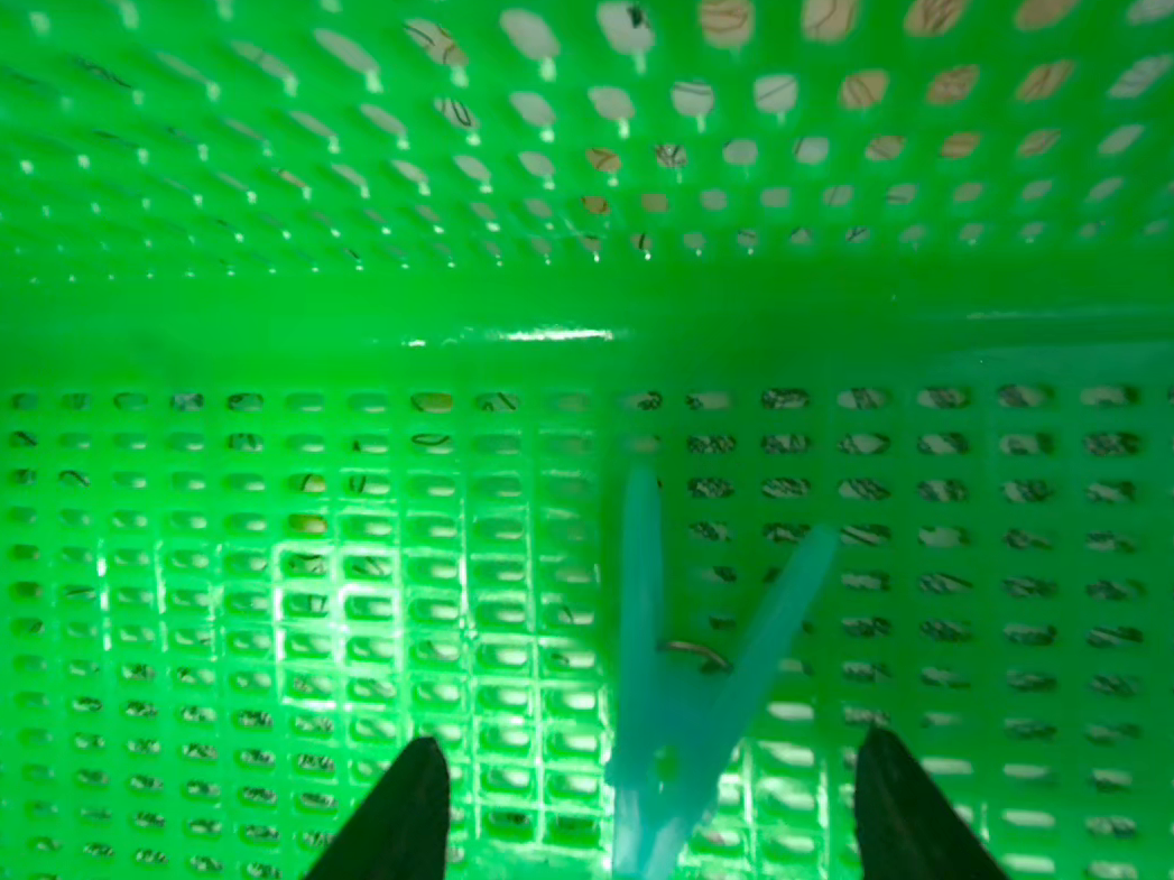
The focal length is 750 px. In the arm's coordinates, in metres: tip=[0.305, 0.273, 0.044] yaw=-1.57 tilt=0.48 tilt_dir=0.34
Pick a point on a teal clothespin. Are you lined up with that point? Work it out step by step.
Teal clothespin: at (685, 709)
Going straight down, the gripper lands at: (677, 669)
Gap right in the image: about 0.002 m
Gap up in the image: about -0.006 m
Image right, in the arm's axes = (cos(yaw), sin(yaw)) = (cos(-1.57), sin(-1.57)) = (0.001, -1.000)
Image up, in the arm's axes = (-sin(yaw), cos(yaw)) = (1.000, 0.001)
Move = gap right * image right + gap up * image up = 0.002 * (0.001, -1.000) + (-0.006) * (1.000, 0.001) = (-0.006, -0.002) m
New position = tip + move = (0.305, 0.273) + (-0.006, -0.002) = (0.299, 0.271) m
Length of the move = sqrt((-0.006)^2 + (-0.002)^2) = 0.006 m
Lined up (within 0.02 m)? 0.006 < 0.02, so yes
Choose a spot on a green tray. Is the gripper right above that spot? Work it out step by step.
Green tray: at (1074, 30)
Going straight down, the gripper lands at: (677, 669)
Gap right in the image: about 0.043 m
Gap up in the image: about 0.078 m
Image right, in the arm's axes = (cos(yaw), sin(yaw)) = (cos(-1.57), sin(-1.57)) = (0.001, -1.000)
Image up, in the arm's axes = (-sin(yaw), cos(yaw)) = (1.000, 0.001)
Move = gap right * image right + gap up * image up = 0.043 * (0.001, -1.000) + 0.078 * (1.000, 0.001) = (0.078, -0.043) m
New position = tip + move = (0.305, 0.273) + (0.078, -0.043) = (0.383, 0.230) m
Length of the move = sqrt(0.078^2 + (-0.043)^2) = 0.089 m
Lined up (within 0.02 m)? 0.089 >= 0.02, so no
